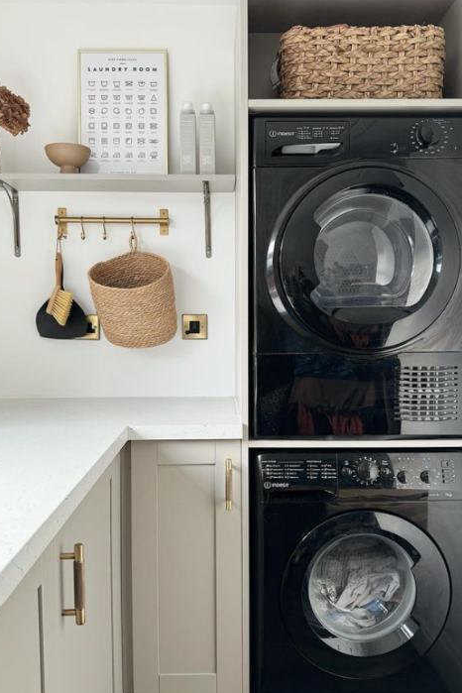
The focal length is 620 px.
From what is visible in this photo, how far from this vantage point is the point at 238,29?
1875mm

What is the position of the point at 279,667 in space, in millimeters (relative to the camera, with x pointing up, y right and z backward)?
(-896, 134, -1718)

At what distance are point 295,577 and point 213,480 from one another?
349 mm

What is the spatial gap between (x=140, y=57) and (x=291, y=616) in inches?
75.4

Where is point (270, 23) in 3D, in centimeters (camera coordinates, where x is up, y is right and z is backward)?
(109, 13, -207)

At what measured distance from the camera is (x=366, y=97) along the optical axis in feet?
5.79

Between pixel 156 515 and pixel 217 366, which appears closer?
pixel 156 515

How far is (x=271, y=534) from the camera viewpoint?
1.71 meters

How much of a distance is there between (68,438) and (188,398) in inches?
31.3

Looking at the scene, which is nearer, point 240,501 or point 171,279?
point 240,501

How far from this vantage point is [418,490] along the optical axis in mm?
1714

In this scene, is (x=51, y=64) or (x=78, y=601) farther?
(x=51, y=64)

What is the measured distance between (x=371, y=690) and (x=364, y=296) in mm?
1102

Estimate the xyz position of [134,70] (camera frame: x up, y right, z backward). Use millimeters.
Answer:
(987, -346, -2210)

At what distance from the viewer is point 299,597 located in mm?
1704

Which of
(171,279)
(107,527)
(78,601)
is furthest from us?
(171,279)

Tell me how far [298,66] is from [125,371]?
119cm

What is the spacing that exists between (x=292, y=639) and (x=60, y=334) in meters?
1.27

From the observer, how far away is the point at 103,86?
221cm

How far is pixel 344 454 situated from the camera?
68.1 inches

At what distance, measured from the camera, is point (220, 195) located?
224cm

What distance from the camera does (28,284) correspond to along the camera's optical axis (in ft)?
7.41

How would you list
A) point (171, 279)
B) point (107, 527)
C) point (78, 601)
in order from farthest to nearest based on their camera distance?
point (171, 279) > point (107, 527) > point (78, 601)
